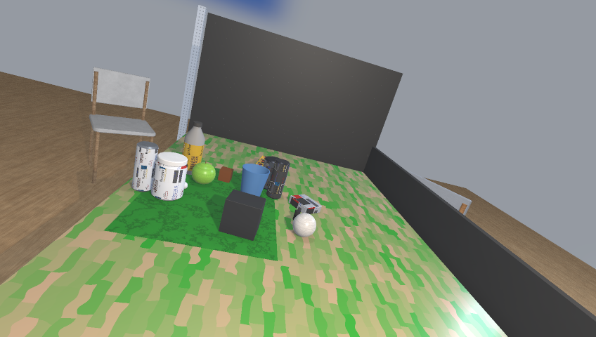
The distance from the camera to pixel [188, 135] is 992 mm.
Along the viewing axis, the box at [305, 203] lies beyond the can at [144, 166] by 193 mm.
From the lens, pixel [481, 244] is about 804 mm away.
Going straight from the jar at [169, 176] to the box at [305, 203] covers 429 mm.
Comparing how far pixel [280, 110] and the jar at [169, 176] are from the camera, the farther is pixel [280, 110].
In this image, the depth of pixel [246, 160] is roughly 1339 mm.
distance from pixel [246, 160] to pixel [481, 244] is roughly 935 mm
